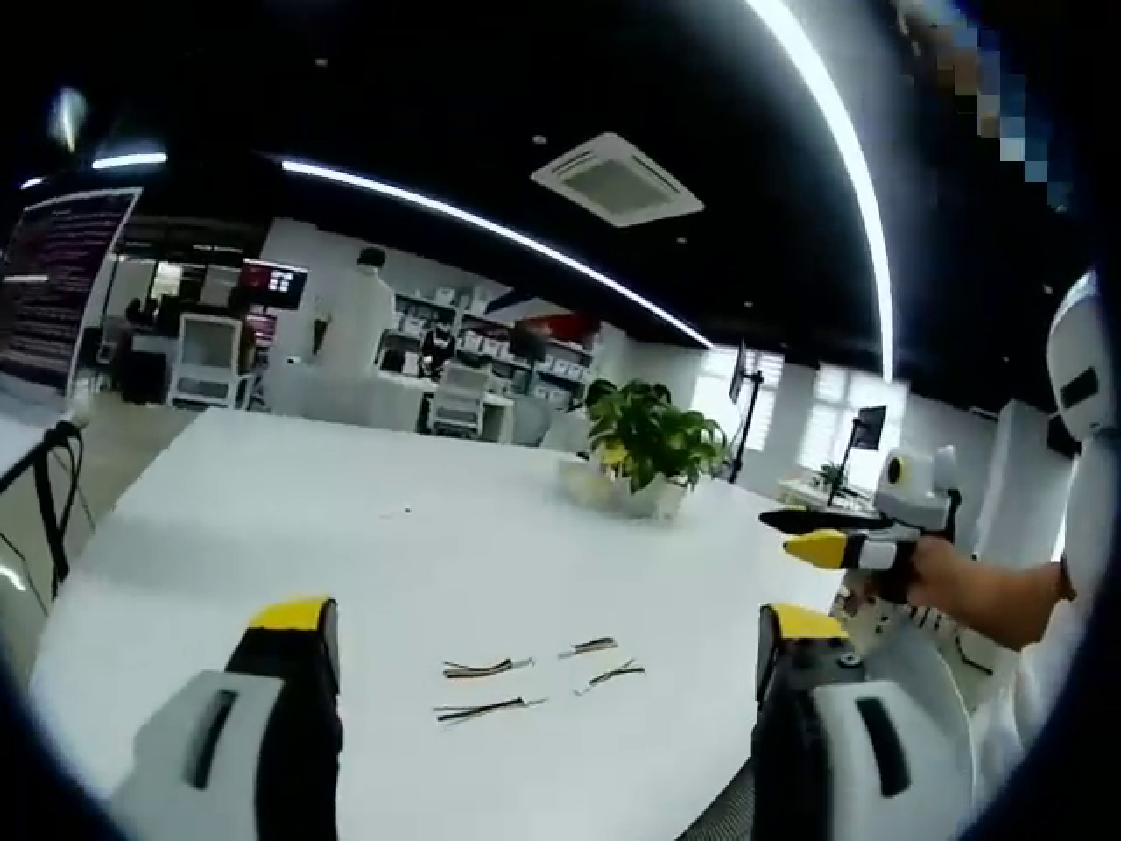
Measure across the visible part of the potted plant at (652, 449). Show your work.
Real size ≈ 32.1 cm
Endpoints: (599, 400), (691, 486)
Apparent size = √((691 − 599)² + (486 − 400)²) = 126 px
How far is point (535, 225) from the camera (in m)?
3.646
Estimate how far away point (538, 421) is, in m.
2.908
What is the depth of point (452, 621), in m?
0.354
